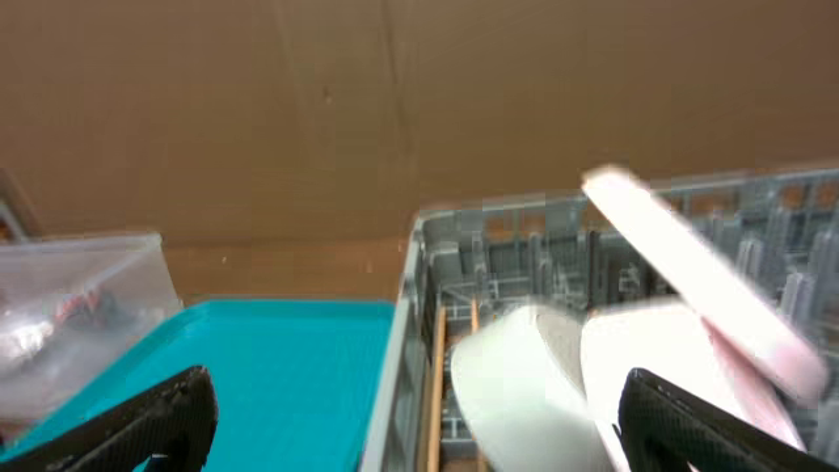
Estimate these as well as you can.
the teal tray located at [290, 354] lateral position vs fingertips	Left by 129 mm.
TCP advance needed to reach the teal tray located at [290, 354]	267 mm.
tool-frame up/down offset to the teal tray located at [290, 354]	Down by 218 mm.
